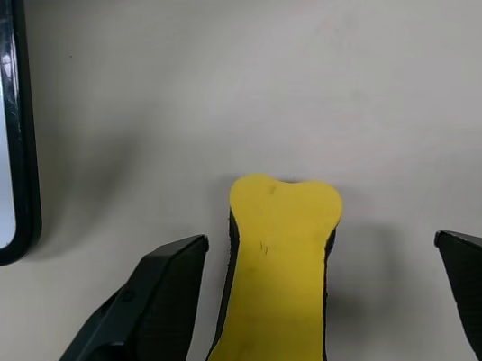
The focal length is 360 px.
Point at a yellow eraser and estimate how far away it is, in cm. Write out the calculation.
Location: (272, 301)
Edges: (224, 294), (325, 308)
Size in the image = sqrt((325 - 224)^2 + (308 - 294)^2) = 102 px
Real size ≈ 2.9 cm
Distance from the camera = focal length * real size / size in the image = 360 * 2.9 / 102 = 10.2 cm
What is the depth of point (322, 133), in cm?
13.6
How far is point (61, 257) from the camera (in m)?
0.11
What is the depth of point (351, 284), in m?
0.12
